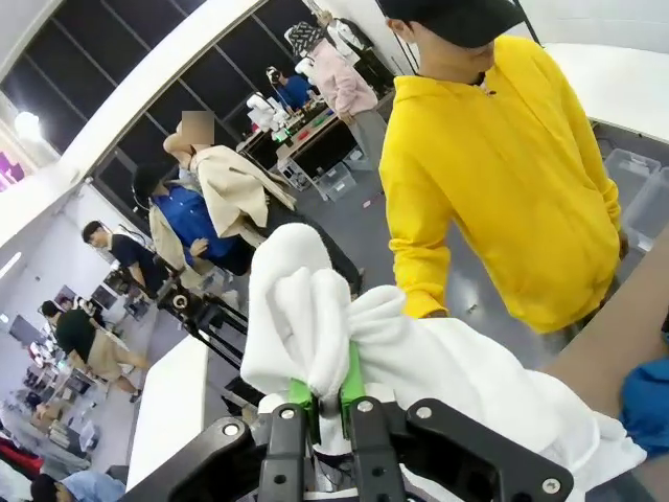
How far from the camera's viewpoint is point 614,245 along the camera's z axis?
76.8 cm

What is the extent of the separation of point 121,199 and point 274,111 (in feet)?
12.566

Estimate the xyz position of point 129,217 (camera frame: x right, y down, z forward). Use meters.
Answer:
(-3.671, -0.696, 6.124)

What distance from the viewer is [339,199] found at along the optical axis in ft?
13.745

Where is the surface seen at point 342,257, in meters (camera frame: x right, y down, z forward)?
(0.066, 0.015, 2.704)

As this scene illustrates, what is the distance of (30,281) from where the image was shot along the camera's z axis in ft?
16.449

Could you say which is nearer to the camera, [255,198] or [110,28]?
[255,198]

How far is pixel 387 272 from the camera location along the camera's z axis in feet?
9.141

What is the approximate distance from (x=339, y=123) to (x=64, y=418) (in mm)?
6172

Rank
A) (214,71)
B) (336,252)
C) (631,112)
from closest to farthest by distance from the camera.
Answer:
(631,112) < (336,252) < (214,71)

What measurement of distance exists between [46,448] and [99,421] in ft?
3.925

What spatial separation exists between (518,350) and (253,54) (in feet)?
20.285

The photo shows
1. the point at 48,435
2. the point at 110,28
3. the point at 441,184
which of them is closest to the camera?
the point at 441,184

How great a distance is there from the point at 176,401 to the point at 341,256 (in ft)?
4.974

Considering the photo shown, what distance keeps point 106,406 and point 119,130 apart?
463.4cm

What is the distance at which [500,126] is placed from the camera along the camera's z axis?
65.0 cm

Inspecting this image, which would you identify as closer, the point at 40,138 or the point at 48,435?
the point at 48,435

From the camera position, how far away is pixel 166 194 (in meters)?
2.395

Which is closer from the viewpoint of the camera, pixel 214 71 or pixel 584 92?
pixel 584 92

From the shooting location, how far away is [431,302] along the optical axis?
0.724 meters

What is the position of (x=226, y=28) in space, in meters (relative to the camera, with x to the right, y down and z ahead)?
(-1.790, -3.803, 5.388)

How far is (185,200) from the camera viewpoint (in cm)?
240.3

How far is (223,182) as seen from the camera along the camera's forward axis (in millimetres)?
2059
